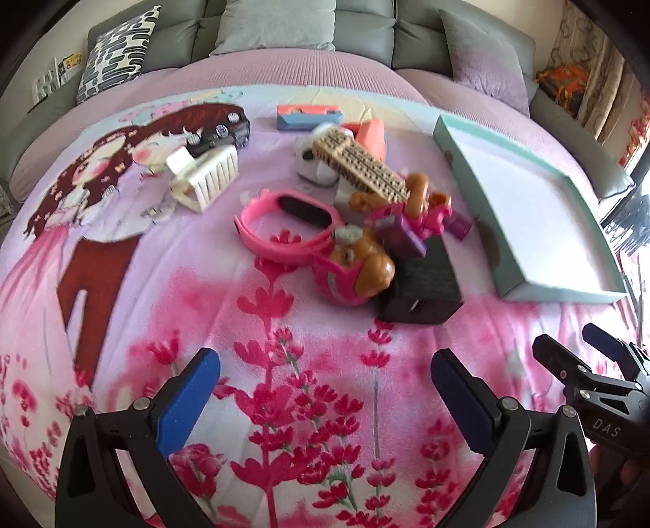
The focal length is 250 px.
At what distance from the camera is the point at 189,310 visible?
125mm

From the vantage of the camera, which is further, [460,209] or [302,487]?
[460,209]

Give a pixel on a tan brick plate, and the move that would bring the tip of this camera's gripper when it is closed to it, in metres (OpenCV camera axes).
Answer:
[358,165], offset (0.021, -0.103, 0.007)

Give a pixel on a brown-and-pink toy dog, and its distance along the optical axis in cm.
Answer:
(358, 268), 11.5 cm

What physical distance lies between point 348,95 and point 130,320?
1.255 ft

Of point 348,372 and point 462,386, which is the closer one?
point 462,386

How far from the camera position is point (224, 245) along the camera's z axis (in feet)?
0.489

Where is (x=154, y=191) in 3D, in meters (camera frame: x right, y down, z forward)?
(-0.148, -0.078, 0.172)

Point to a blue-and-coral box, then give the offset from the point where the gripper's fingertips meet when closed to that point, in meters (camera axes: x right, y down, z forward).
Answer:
(307,116), offset (-0.017, -0.202, 0.085)

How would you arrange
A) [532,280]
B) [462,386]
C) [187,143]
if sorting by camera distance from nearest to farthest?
[462,386], [532,280], [187,143]

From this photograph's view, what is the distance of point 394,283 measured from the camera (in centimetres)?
12.0

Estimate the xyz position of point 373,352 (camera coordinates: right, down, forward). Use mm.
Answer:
(26, 38, 125)

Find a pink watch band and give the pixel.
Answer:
[284,223]

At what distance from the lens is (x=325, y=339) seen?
126mm

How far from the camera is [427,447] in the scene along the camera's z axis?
0.098m

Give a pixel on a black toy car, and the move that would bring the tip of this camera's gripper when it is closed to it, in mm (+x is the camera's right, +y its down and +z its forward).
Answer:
(219,132), offset (-90, -162, 45)

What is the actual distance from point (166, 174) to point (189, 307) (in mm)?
146

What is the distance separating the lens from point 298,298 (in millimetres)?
137

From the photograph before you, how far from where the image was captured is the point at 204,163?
0.496ft

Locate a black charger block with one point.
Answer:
(423, 288)

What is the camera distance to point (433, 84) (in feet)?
1.659

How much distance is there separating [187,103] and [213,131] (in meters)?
0.188

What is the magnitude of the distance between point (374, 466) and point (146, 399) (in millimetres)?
102
